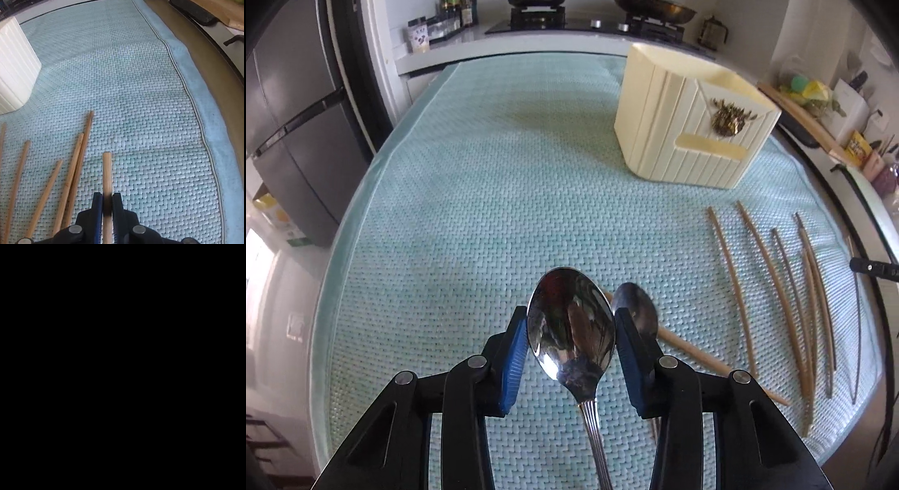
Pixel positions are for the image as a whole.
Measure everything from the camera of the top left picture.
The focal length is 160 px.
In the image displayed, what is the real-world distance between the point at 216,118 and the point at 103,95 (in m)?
0.159

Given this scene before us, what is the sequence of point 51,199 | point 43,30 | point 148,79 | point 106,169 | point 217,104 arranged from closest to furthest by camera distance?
1. point 106,169
2. point 51,199
3. point 217,104
4. point 148,79
5. point 43,30

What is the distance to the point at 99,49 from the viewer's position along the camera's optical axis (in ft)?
0.977

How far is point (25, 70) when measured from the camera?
21.7 centimetres

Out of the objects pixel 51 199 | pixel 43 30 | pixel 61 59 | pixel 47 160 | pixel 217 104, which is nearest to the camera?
pixel 51 199

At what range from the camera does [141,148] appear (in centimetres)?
18.2

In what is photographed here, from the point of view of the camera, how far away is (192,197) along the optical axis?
147mm

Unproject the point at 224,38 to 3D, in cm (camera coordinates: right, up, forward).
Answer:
(20.2, 17.6, 24.8)

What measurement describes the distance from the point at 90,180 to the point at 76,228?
3.88 inches

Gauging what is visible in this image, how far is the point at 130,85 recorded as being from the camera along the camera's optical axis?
0.237m

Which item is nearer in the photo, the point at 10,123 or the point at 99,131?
the point at 99,131

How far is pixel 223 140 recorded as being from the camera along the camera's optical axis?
18.0 cm

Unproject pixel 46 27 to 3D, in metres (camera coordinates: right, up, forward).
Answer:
(-0.228, 0.323, 0.428)

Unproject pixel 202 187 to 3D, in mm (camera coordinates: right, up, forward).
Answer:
(90, -65, 153)

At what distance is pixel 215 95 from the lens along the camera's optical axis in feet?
0.720

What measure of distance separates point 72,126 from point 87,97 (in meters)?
0.051

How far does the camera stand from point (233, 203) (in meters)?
0.138

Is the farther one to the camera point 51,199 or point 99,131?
point 99,131

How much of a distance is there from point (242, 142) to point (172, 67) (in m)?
0.157

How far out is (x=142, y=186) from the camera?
6.25 inches

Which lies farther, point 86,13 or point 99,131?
point 86,13

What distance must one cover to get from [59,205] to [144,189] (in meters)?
0.092

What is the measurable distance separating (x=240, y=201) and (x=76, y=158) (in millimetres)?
202
